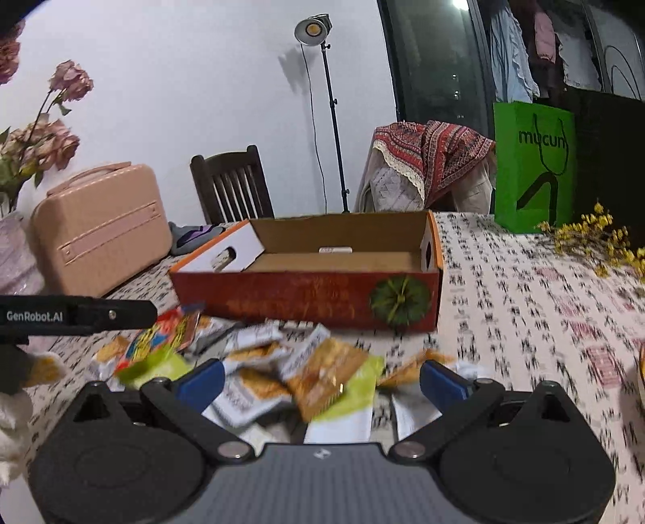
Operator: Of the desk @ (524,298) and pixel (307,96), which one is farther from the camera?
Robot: Probably pixel (307,96).
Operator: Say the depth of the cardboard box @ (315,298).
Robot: Roughly 12in.
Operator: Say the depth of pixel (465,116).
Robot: About 63in from the camera.
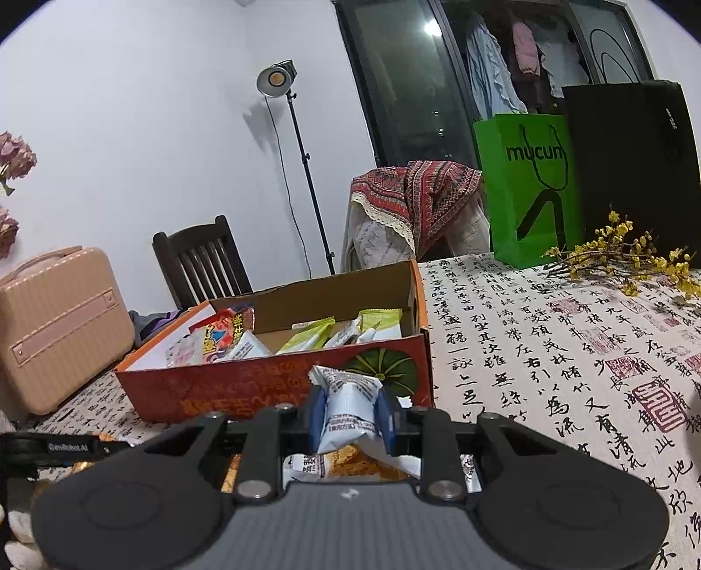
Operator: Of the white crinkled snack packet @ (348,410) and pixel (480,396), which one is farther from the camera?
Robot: Probably pixel (480,396).
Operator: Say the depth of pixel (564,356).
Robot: Roughly 10in.
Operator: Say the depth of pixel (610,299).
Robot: About 13in from the camera.
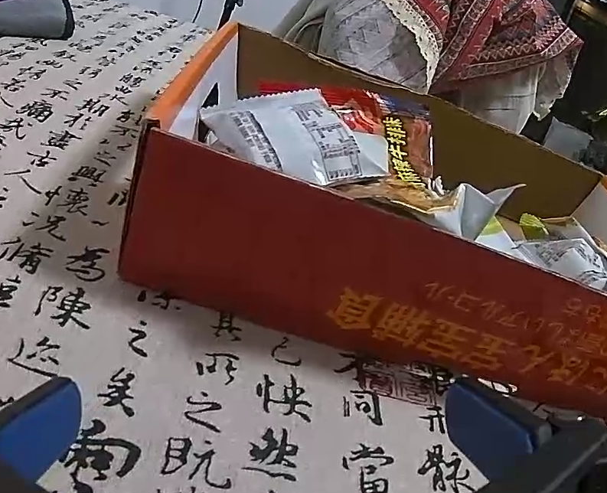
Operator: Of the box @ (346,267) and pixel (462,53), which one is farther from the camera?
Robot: Probably pixel (462,53).
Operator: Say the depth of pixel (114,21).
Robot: Roughly 21in.
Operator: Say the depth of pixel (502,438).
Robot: About 4in from the camera.
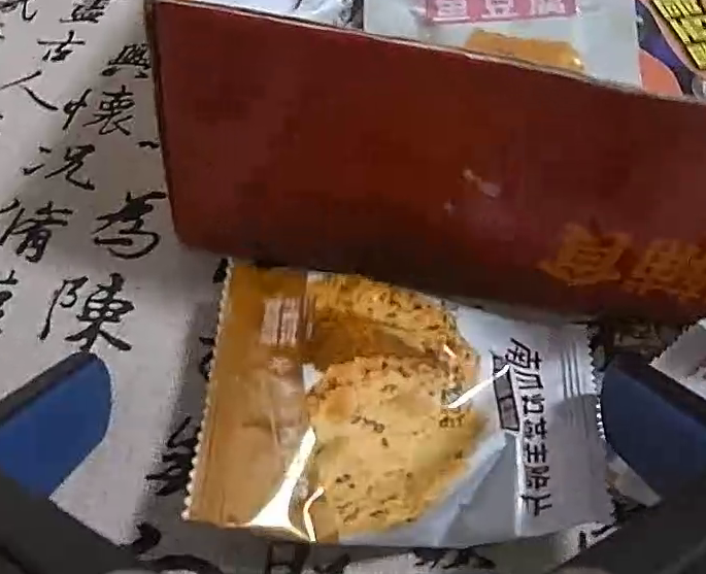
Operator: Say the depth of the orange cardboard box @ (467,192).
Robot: Roughly 6in.
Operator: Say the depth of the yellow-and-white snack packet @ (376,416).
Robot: About 6in from the camera.
